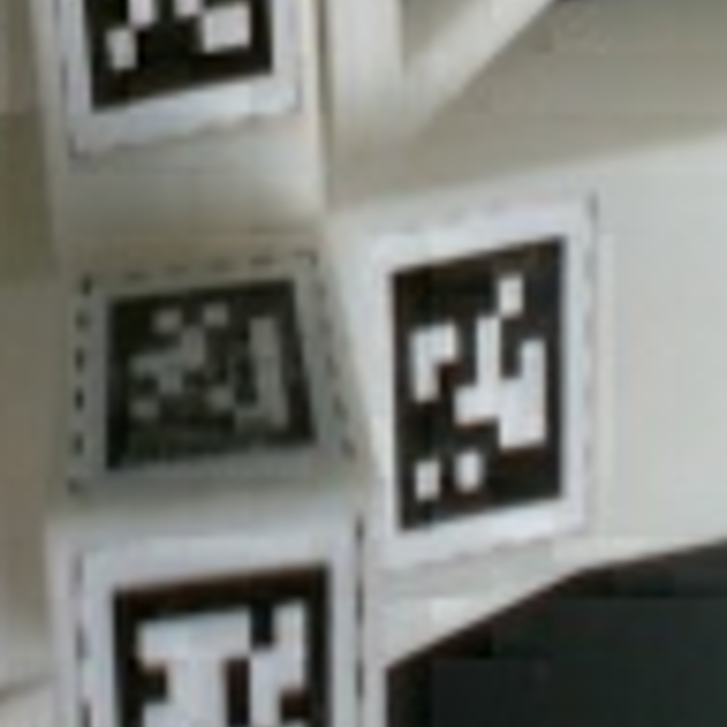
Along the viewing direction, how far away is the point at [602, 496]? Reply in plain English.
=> The point at [602, 496] appears at a camera distance of 148 mm.
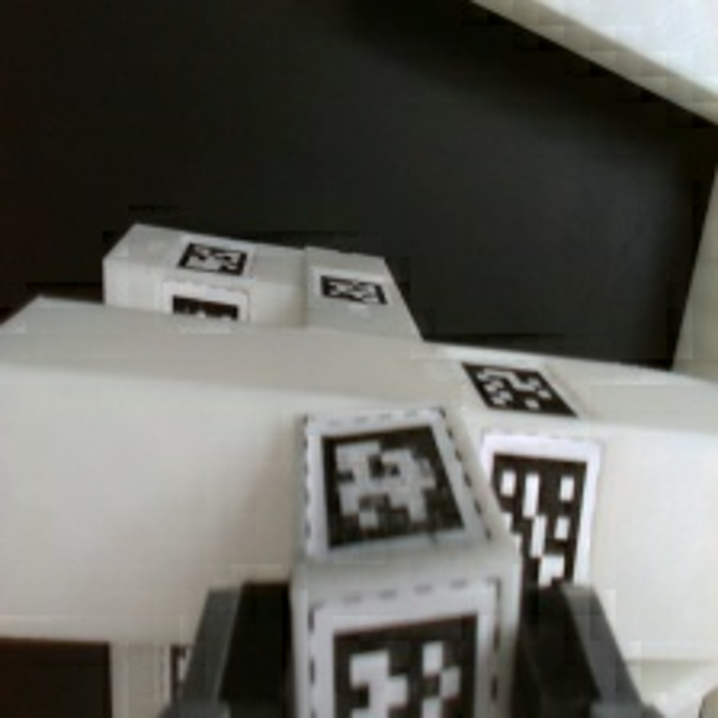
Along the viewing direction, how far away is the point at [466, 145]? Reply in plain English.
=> The point at [466, 145] appears at a camera distance of 191 mm.
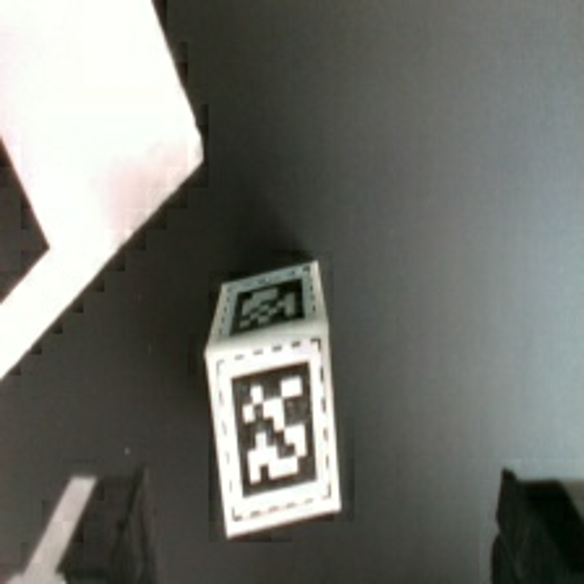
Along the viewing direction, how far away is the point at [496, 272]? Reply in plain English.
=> The point at [496, 272] appears at a camera distance of 133 mm.
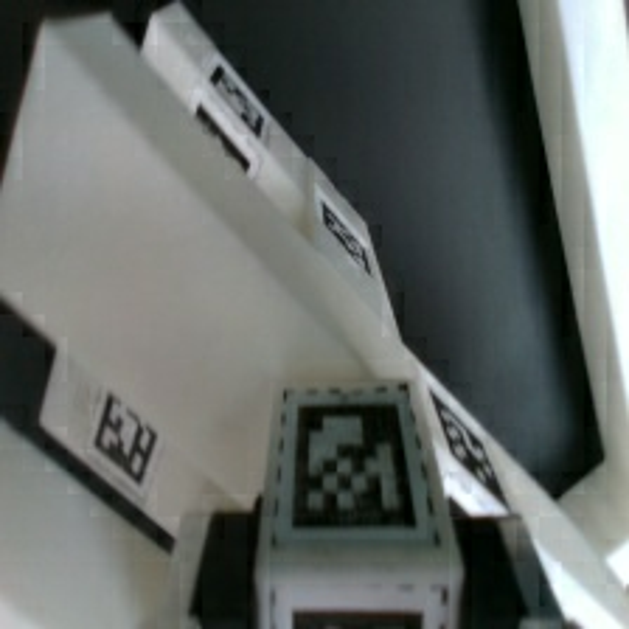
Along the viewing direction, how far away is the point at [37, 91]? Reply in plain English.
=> The point at [37, 91] appears at a camera distance of 88 mm.
